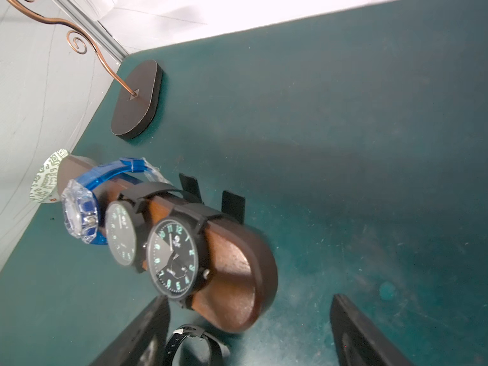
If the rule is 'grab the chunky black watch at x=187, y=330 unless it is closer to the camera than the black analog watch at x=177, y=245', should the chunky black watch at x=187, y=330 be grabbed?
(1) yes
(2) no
(1)

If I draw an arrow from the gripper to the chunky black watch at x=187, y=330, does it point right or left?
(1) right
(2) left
(2)

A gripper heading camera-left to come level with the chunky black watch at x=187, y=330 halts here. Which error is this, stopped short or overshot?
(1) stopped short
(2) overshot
(1)

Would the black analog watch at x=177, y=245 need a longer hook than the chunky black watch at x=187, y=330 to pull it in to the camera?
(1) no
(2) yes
(1)

